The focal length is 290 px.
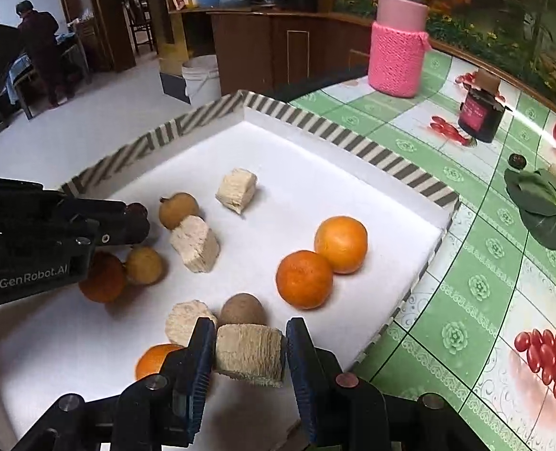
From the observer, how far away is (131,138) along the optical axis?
171.1 centimetres

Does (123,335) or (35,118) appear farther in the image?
(35,118)

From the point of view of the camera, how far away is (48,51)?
6.733 feet

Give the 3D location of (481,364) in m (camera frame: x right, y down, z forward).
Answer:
(0.131, 0.081, 0.135)

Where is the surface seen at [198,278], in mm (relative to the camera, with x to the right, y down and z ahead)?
(-48, 32, 171)

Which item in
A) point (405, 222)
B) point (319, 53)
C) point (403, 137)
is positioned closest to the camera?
point (405, 222)

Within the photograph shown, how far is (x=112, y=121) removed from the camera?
6.244 ft

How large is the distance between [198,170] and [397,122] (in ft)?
0.77

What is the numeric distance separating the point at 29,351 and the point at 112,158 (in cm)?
15.9

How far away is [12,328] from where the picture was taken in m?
0.13

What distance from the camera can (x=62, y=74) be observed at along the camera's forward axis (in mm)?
2355

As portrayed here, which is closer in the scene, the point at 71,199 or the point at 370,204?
the point at 71,199

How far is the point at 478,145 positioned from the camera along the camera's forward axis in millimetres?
301

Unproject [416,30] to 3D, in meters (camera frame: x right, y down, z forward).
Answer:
(0.185, -0.254, 0.287)

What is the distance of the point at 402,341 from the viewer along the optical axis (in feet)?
0.49

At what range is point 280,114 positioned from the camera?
256mm

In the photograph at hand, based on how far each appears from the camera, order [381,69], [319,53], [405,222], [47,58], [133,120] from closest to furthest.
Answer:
[405,222] < [381,69] < [319,53] < [133,120] < [47,58]

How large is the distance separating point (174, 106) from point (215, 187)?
2.09 m

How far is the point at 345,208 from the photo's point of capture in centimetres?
21.2

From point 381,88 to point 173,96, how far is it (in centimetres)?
218.5

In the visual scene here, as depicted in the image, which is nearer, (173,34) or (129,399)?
(129,399)

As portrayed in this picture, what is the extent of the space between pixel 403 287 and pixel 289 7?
1.41 m

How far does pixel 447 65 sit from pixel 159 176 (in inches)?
19.90
